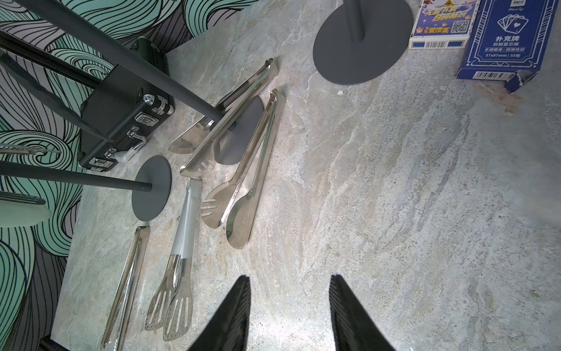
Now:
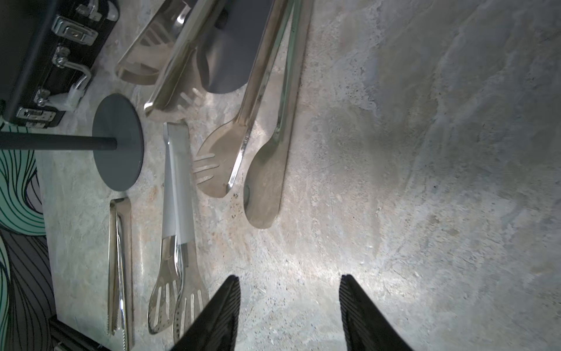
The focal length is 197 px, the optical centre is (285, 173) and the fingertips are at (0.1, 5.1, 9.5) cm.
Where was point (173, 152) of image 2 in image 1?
[190, 196]
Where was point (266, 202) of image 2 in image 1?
[243, 233]
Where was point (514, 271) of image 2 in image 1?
[364, 278]
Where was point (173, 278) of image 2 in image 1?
[170, 289]
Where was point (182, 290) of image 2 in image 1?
[174, 298]
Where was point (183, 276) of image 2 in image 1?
[178, 286]
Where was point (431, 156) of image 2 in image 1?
[327, 211]
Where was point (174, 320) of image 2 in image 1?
[164, 324]
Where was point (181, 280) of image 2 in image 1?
[175, 291]
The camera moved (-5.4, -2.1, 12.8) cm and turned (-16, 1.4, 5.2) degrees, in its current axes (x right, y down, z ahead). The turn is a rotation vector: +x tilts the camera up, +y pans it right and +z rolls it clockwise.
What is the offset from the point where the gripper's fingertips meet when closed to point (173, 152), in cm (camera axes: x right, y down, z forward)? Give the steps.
Match in image 1: (190, 196)
Lens distortion: small, but non-square pixels can throw off triangulation
Depth ≈ 23.4 cm
Right of the camera = (x − centre x) × depth ÷ focal length = (173 − 285) × 23.4 ÷ 197 = -13.3 cm
Down from the camera = (y − centre y) × depth ÷ focal length = (152 − 173) × 23.4 ÷ 197 = -2.5 cm
From the fingertips = (right, down, depth) − fingertips = (-13.3, -2.5, 23.4) − (0.1, 5.1, 9.5) = (-13.4, -7.6, 13.9) cm
Between the fingers? no
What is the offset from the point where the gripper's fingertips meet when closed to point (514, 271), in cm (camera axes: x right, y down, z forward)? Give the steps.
Match in image 1: (364, 278)
Lens distortion: small
With the camera's turn undone = (364, 278) rotated by (16, -1.4, -5.2) degrees = (357, 208)
Shift in x = 357 − 514 = -157 px
Pixels from centre = 357 − 285 = 72 px
Depth = (focal length × move right − pixels from centre × move ahead) ÷ shift = (197 × (-5.4) − 72 × 12.8) ÷ (-157) = (-1063.8 − 921.6) ÷ (-157) = -1985.4 ÷ (-157) = 12.6 cm
Right of the camera ≈ 14.7 cm
Down from the camera ≈ 5.9 cm
From the fingertips = (right, down, depth) − fingertips = (14.7, 5.9, 12.6) − (0.1, 5.1, 9.5) = (14.6, 0.8, 3.1) cm
Between the fingers? no
